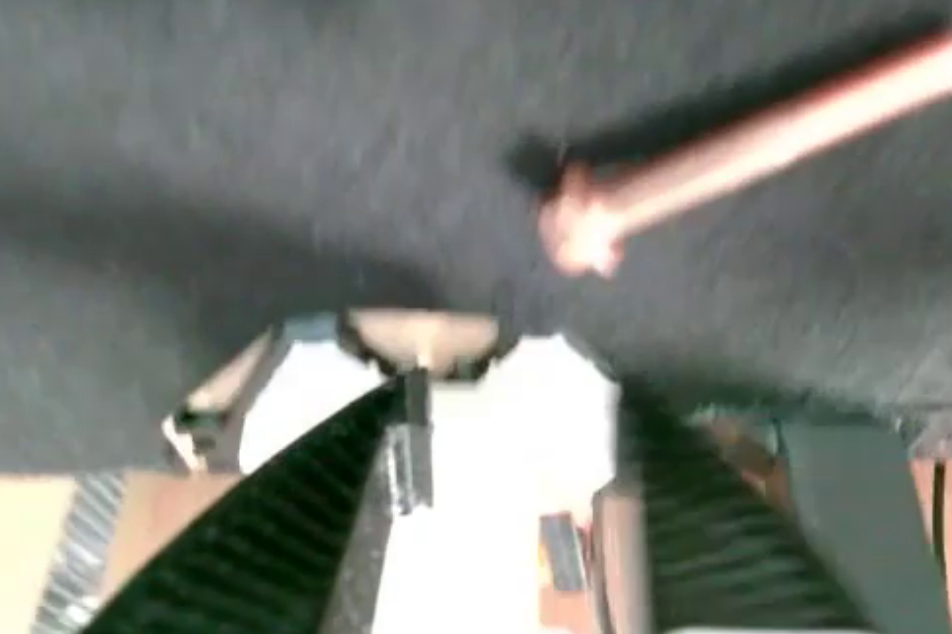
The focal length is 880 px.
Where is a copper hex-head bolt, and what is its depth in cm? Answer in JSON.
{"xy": [589, 214], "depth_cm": 15.6}
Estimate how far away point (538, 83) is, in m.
0.147
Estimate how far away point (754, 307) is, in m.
0.211
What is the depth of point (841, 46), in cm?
14.4
